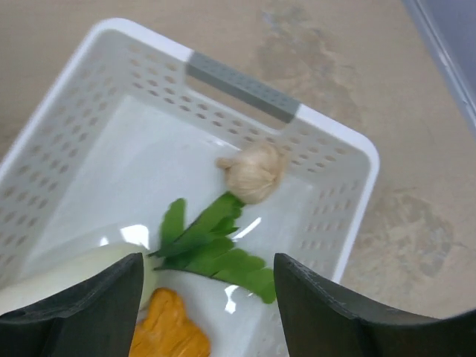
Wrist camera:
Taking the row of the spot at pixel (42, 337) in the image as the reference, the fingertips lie above it.
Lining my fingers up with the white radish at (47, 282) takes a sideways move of 10.2 centimetres left.
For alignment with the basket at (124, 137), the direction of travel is left.
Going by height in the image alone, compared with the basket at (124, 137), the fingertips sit lower.
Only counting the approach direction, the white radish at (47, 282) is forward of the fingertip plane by 2.6 centimetres.
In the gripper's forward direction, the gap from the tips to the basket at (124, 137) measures 14.9 centimetres.
